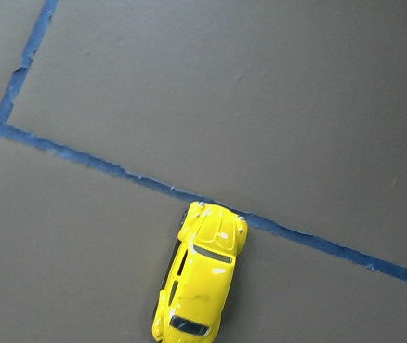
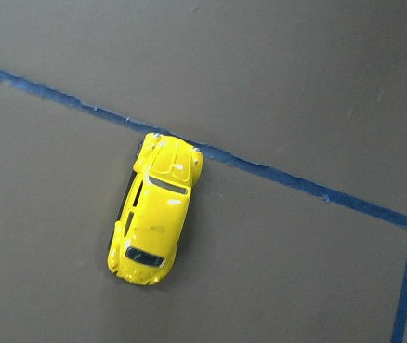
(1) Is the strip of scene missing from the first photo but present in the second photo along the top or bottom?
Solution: bottom
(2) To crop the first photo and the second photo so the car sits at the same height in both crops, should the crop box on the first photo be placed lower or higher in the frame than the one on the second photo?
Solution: lower
